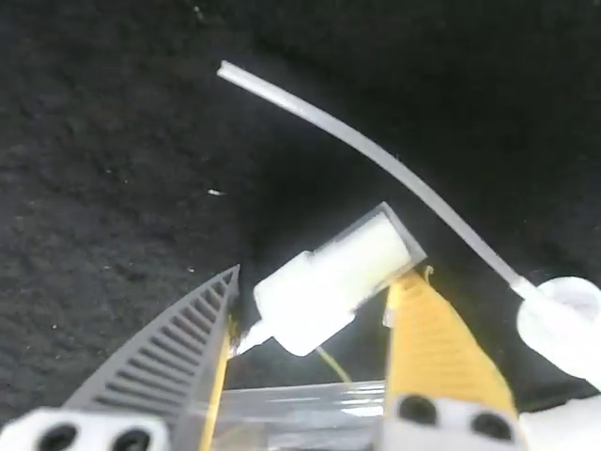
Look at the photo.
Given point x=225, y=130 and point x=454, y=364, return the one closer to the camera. Going with point x=454, y=364.
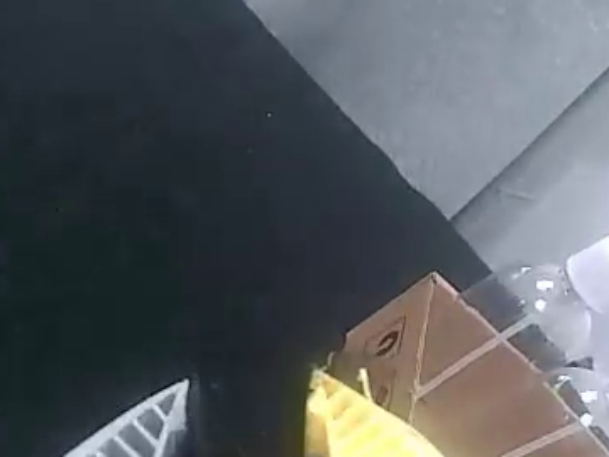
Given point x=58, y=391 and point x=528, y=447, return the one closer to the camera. Going with point x=58, y=391.
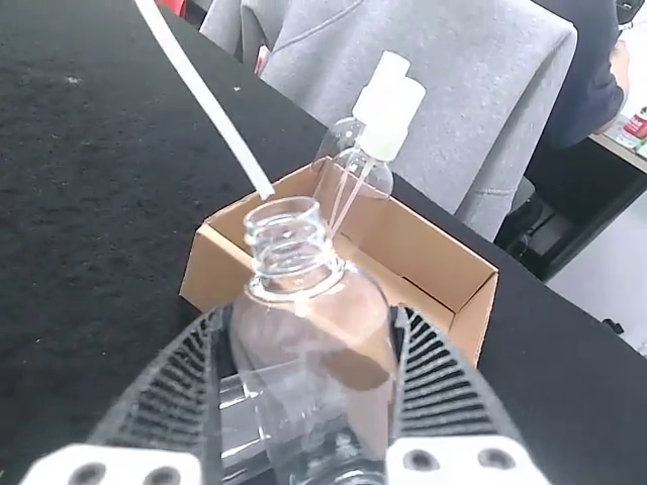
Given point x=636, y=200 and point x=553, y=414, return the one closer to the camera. Going with point x=553, y=414.
